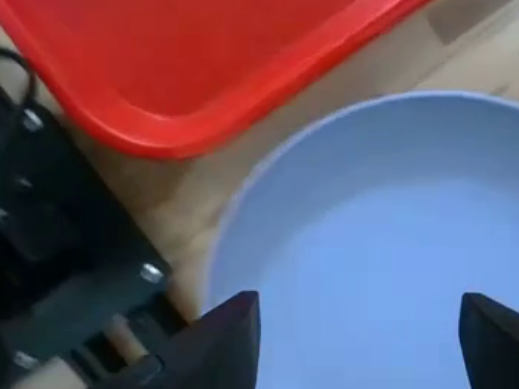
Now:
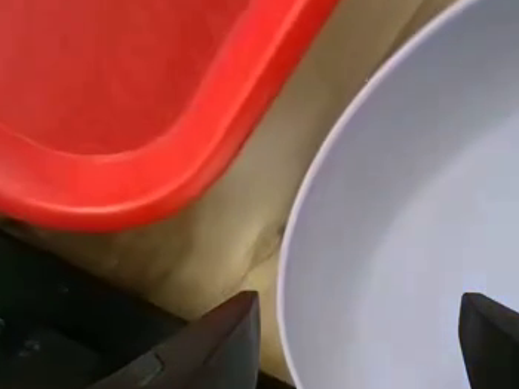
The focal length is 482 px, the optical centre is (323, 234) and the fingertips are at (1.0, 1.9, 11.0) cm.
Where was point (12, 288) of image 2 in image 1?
[50, 168]
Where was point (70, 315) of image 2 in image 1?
[76, 201]
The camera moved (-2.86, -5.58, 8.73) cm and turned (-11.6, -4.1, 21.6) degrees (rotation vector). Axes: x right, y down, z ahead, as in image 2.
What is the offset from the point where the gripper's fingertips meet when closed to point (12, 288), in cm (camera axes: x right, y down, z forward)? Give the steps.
In image 1: (50, 168)
Lens distortion: small
Corrected for the turn = (50, 168) rotated by (11.6, 4.1, -21.6) degrees = (64, 172)
Parallax in y = 172 - 288 = -116 px
Pixels from centre = 172 - 234 = -62 px
Depth = (focal length * move down - pixels from centre * move ahead) / parallax = (482 * (-5.58) - (-62) * 8.73) / (-116) = (-2689.56 - (-541.26)) / (-116) = -2148.3 / (-116) = 18.5 cm
Right of the camera ≈ -12.1 cm
Down from the camera ≈ 2.1 cm
Offset = (right, down, depth) - fingertips = (-12.1, 2.1, 18.5) - (1.0, 1.9, 11.0) = (-13.1, 0.2, 7.5) cm
Between the fingers? no
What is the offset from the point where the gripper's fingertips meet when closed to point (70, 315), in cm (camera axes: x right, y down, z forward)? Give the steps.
In image 1: (76, 201)
Lens distortion: small
Corrected for the turn = (76, 201) rotated by (11.6, 4.1, -21.6) degrees = (101, 192)
Parallax in y = 192 - 315 = -123 px
Pixels from centre = 192 - 234 = -42 px
Depth = (focal length * move down - pixels from centre * move ahead) / parallax = (482 * (-5.58) - (-42) * 8.73) / (-123) = (-2689.56 - (-366.66)) / (-123) = -2322.9 / (-123) = 18.9 cm
Right of the camera = (x - centre x) * depth / focal length = (70 - 323) * 18.9 / 482 = -9.9 cm
Down from the camera = (y - centre y) * depth / focal length = (315 - 234) * 18.9 / 482 = 3.2 cm
Offset = (right, down, depth) - fingertips = (-9.9, 3.2, 18.9) - (1.0, 1.9, 11.0) = (-10.9, 1.3, 7.9) cm
Between the fingers? no
